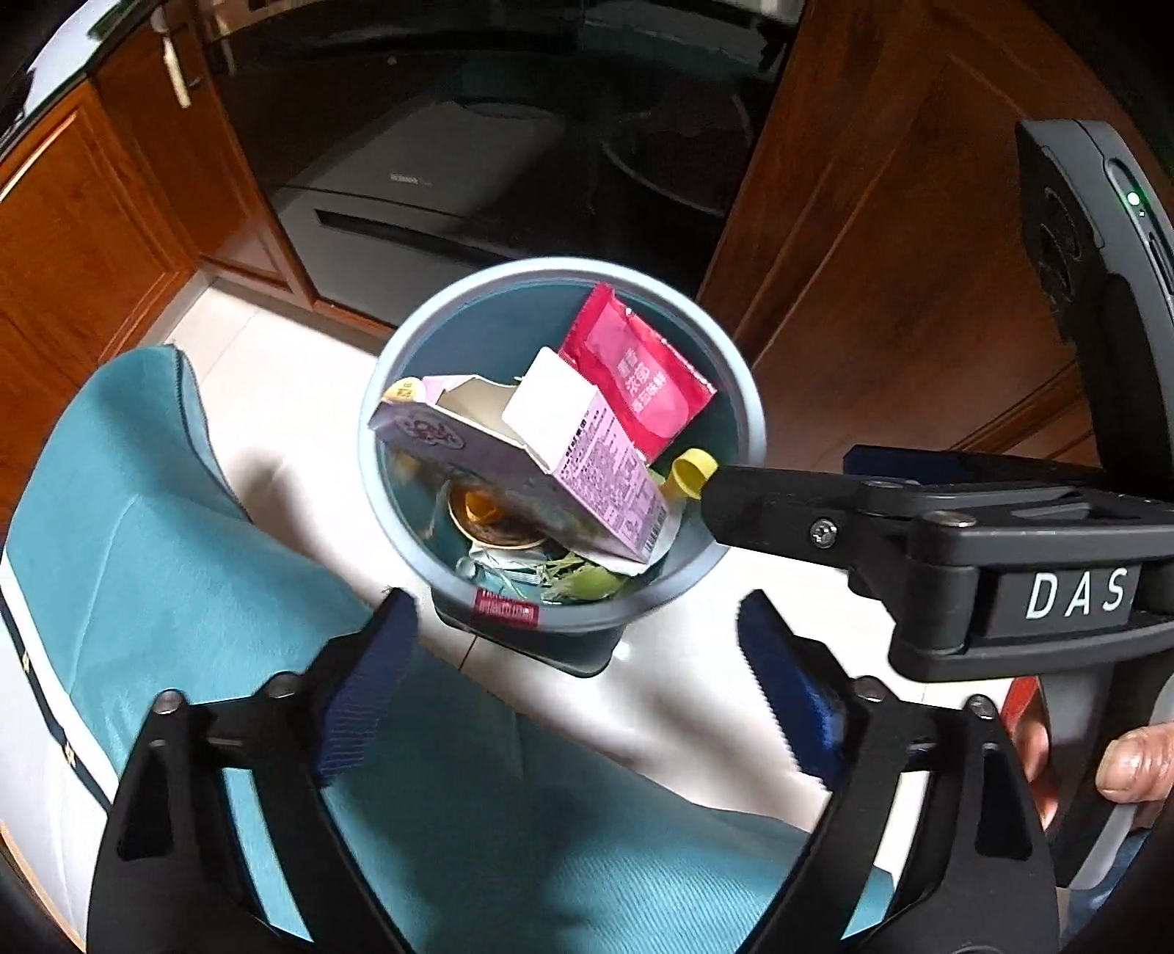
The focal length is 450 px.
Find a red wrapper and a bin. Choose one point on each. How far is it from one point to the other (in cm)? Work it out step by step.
Red wrapper: at (642, 376), depth ≈ 30.6 cm
Bin: at (486, 326), depth ≈ 30.0 cm
Gap across the image ≈ 11.4 cm
Depth gap = 30.6 − 30.0 = 0.6 cm
Straight-line distance = √(gap across the image² + depth gap²) = √(11.4² + 0.6²) = 11.4 cm
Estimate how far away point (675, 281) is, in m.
0.337
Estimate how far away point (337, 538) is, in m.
0.627
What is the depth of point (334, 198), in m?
0.396
